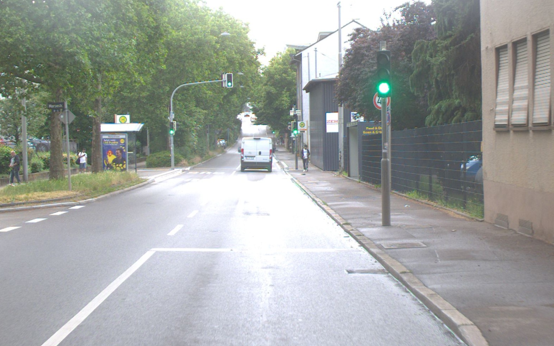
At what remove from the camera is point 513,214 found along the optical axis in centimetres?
2101

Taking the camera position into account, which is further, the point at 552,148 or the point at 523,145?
the point at 523,145

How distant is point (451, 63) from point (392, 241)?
7.20 m

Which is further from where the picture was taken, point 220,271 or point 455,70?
point 455,70

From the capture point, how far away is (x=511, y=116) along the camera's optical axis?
68.8ft

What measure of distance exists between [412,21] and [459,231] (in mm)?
20856

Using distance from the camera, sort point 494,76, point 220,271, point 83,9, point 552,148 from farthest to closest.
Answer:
1. point 83,9
2. point 494,76
3. point 552,148
4. point 220,271

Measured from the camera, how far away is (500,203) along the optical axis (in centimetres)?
2215

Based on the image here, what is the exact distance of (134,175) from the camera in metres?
49.9

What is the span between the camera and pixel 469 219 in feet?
79.0

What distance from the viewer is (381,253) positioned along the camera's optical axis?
17.9 m

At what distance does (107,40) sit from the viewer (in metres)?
37.9

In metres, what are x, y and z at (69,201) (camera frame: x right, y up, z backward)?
(-5.75, -0.78, -33.77)

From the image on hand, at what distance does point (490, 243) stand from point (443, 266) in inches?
129

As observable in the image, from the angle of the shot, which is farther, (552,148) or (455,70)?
(455,70)

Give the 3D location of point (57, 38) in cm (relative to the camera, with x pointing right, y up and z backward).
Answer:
(-664, 405, -3688)

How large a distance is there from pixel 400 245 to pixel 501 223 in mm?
4017

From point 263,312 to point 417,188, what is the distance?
23711mm

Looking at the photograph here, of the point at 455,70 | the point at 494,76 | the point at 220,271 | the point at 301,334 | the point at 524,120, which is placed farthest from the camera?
the point at 455,70

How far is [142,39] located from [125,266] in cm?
3350

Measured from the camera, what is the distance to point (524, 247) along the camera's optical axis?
17.2 metres

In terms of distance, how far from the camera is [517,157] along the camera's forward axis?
20485 millimetres

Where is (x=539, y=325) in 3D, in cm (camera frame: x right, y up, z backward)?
(218, -126, -1013)
